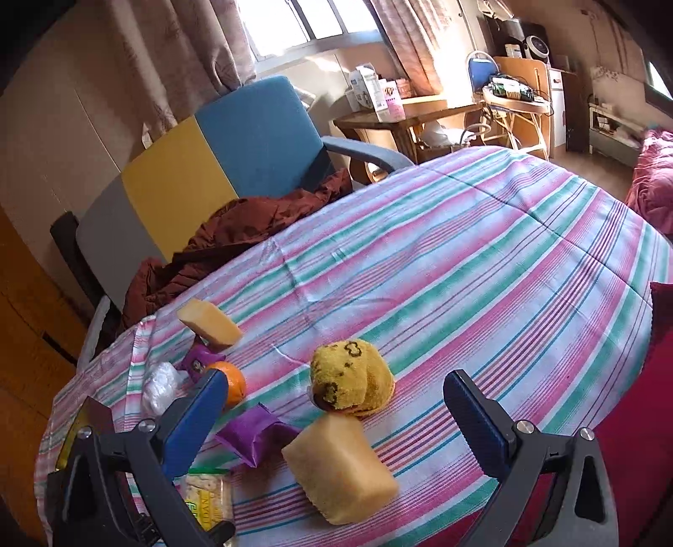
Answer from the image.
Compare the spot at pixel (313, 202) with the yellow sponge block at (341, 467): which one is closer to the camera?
The yellow sponge block at (341, 467)
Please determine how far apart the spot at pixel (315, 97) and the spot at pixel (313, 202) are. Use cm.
79.3cm
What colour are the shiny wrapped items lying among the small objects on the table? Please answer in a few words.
They are purple.
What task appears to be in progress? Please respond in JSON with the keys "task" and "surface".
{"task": "picking up or sorting small objects with a gripper", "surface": "table covered with a striped cloth"}
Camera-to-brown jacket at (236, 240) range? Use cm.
53.6cm
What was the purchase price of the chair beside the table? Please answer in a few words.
Cannot be determined from the photo.
